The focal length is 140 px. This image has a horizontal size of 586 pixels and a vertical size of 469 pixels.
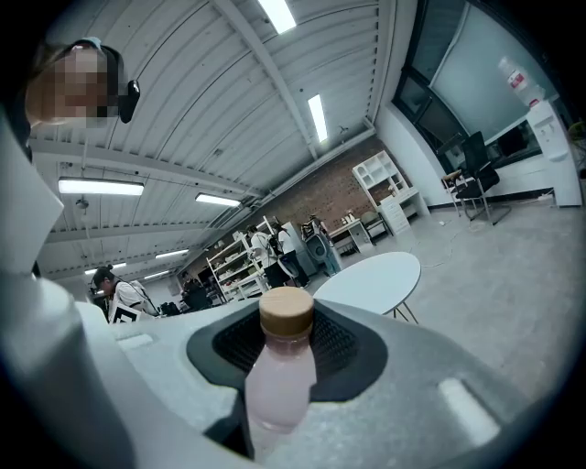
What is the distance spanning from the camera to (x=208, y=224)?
13.055 feet

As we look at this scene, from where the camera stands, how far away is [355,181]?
11.514 feet

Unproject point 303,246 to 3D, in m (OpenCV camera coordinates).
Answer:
(0.323, 0.385, 3.502)

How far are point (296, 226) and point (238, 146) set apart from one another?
2404 millimetres

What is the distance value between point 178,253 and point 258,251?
13.178ft

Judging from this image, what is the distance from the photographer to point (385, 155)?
2970mm

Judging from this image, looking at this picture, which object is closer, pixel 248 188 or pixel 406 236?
pixel 406 236

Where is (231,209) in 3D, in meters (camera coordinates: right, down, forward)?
(-1.794, -0.676, 3.962)

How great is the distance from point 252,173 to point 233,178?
465 millimetres

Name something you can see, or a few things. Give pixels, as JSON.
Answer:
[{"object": "pale pink bottle", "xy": [277, 376]}]

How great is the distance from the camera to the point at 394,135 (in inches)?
97.14

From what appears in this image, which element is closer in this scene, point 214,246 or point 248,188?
point 248,188

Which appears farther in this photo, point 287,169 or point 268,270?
point 287,169

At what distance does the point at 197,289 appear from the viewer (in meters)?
2.572

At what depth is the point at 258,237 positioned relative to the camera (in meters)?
2.391

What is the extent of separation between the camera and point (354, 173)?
11.007 feet

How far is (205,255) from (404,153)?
7.095 metres

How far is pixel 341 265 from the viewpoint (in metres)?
2.991
